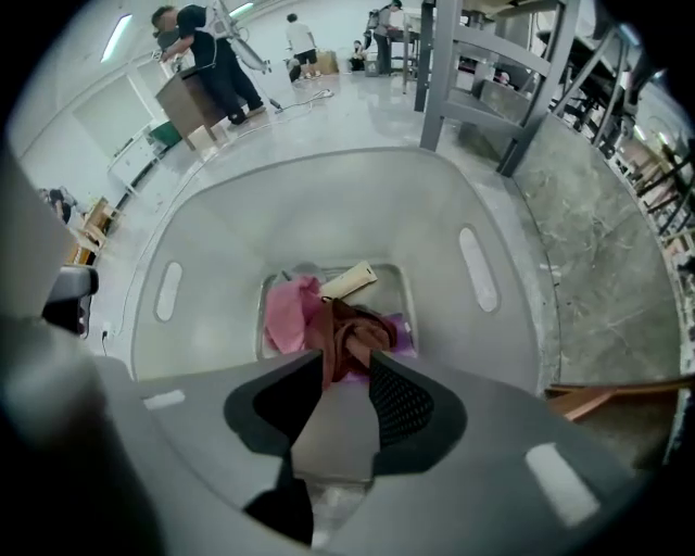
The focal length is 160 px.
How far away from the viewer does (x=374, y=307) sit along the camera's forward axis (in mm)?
320

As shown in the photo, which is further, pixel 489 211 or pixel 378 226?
pixel 378 226

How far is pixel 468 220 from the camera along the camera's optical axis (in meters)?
0.130

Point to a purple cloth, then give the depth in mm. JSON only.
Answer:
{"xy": [402, 339], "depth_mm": 263}

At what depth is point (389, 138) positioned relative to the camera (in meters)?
0.587

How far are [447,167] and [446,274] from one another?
0.122 meters

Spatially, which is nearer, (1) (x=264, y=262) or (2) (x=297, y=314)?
(2) (x=297, y=314)

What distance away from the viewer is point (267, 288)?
0.371 m

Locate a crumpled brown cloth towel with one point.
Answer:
(348,328)

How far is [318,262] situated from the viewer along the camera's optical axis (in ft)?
1.181

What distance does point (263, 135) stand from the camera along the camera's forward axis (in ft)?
2.640

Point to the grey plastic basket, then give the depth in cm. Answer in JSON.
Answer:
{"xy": [326, 205], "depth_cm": 23.0}

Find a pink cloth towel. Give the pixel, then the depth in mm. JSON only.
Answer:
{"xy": [285, 319], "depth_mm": 262}

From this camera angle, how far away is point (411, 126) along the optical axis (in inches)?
25.13

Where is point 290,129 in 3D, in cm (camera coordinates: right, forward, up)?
(-33.0, 76.4, 83.2)

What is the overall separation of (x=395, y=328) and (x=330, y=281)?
0.501ft

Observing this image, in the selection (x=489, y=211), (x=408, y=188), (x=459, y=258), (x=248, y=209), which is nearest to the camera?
(x=489, y=211)

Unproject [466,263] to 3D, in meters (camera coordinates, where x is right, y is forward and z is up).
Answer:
(0.120, 0.143, 0.007)

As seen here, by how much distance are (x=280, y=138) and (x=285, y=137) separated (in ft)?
0.087

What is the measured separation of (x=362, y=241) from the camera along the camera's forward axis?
12.05 inches

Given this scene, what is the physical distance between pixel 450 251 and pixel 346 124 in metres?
0.928
